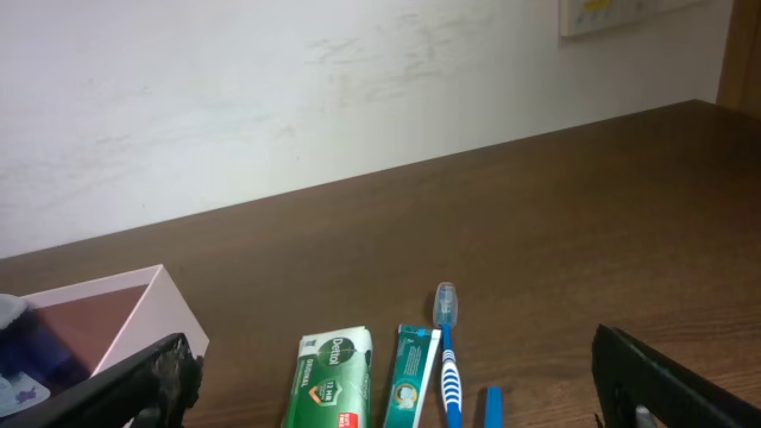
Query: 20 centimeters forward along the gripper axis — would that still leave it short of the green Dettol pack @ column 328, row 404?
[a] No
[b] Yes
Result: a
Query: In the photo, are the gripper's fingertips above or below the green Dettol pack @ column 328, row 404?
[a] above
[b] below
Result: a
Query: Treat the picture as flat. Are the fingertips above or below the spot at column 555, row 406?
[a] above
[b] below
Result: a
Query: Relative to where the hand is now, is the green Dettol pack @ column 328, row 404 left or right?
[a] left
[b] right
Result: a
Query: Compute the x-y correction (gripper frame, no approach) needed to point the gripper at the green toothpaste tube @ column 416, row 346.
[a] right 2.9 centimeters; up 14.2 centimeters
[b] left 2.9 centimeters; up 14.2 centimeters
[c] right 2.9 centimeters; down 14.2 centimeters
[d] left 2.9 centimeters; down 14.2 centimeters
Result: c
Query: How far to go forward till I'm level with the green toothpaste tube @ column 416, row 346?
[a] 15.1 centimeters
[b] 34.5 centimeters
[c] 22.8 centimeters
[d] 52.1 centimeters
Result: a
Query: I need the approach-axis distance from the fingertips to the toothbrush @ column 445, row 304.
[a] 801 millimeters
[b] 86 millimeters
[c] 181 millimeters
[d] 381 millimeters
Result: c
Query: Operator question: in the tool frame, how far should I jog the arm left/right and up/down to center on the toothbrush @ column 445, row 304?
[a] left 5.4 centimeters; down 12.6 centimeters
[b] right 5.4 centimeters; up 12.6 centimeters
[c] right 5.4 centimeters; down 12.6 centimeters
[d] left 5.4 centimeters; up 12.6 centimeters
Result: c
